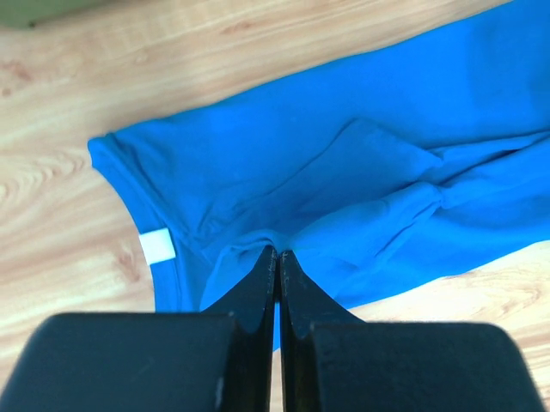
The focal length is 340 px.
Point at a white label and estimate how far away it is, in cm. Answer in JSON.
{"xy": [157, 246], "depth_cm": 28.0}
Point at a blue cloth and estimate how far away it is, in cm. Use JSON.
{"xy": [392, 163], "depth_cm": 24.7}
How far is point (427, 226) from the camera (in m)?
0.26
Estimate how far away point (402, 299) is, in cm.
28.4
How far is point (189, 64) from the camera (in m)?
0.27
